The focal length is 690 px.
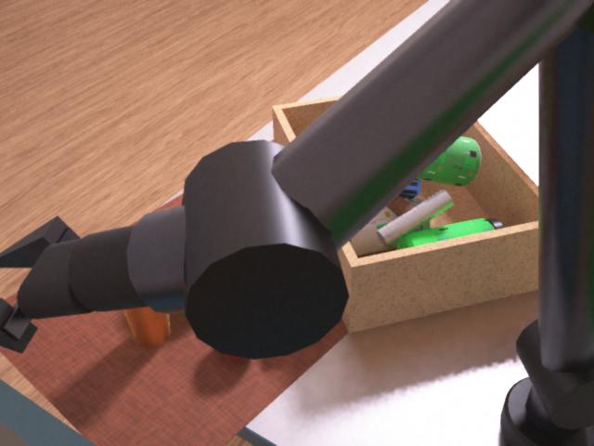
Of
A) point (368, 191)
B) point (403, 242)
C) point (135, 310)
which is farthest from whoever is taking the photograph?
point (403, 242)

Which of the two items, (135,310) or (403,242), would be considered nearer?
(135,310)

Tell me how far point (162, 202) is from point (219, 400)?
1.780 meters

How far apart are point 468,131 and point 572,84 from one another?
63.7 cm

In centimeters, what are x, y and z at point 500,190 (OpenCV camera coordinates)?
(30.5, -4.9, 102.4)

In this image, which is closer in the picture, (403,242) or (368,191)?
(368,191)

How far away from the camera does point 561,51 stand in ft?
1.477

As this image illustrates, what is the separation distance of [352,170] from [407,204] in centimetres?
60.9

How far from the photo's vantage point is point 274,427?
79.8 cm

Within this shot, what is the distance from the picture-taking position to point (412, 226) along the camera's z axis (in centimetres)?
93.1

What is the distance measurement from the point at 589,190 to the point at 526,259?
0.410 meters

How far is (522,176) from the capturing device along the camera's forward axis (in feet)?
3.159

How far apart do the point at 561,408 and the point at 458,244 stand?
9.61 inches

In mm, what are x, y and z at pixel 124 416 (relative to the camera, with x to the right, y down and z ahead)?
(-204, 229, 813)

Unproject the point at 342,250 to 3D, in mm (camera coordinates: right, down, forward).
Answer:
(57, 34, 853)

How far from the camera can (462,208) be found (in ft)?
3.596

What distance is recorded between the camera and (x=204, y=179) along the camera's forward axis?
1.223ft

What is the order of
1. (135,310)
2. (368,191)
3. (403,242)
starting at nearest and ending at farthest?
(368,191) → (135,310) → (403,242)

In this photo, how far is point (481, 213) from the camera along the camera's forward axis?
1086mm

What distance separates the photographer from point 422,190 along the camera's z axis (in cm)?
113.6

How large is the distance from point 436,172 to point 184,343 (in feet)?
1.390

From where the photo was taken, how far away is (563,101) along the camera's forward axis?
1.556ft
